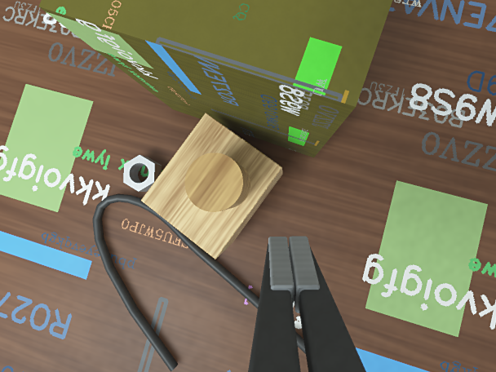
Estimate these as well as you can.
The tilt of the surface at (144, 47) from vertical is 0 degrees.
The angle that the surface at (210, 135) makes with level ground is 0 degrees.
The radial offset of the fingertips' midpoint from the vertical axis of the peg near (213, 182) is 1.8 inches.
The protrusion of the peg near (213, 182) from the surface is 1.3 inches.
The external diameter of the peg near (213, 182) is 1.2 inches.
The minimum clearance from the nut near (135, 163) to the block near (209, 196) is 0.7 inches.
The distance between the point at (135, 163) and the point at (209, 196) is 4.5 inches.
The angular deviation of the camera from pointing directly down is 7 degrees.
